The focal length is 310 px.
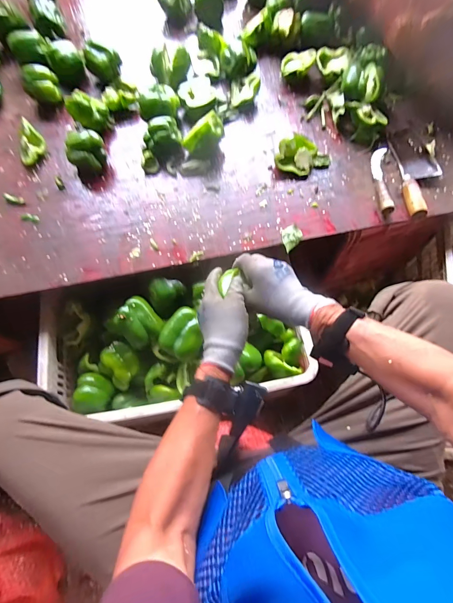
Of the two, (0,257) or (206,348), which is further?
(0,257)

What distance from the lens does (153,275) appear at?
0.620m

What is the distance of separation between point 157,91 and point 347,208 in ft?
1.583

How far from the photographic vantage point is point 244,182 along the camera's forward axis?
672 millimetres

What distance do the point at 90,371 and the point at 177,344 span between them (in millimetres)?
213

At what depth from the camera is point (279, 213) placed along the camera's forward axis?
25.06 inches

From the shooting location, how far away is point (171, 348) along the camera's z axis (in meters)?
0.568

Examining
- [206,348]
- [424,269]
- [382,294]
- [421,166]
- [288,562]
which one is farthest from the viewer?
[424,269]

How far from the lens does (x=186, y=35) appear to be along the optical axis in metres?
0.879

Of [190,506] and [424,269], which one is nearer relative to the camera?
[190,506]

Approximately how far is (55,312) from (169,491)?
459 millimetres

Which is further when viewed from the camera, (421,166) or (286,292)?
(421,166)

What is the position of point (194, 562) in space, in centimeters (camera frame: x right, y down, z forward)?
(-3.1, 25.7, 29.6)

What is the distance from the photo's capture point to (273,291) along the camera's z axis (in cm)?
43.1

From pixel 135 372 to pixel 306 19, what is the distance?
3.129 ft

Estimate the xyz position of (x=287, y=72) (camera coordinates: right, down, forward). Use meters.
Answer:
(0.149, -0.551, 0.777)

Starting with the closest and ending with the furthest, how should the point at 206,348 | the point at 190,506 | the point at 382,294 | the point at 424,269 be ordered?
the point at 190,506, the point at 206,348, the point at 382,294, the point at 424,269

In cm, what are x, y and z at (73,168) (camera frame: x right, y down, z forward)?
(-32.7, -28.3, 70.1)

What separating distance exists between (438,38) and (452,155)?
225 millimetres

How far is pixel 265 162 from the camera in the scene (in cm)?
69.6

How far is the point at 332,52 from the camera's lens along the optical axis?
0.769m

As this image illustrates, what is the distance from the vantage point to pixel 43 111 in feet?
2.485

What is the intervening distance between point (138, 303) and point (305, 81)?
26.83 inches
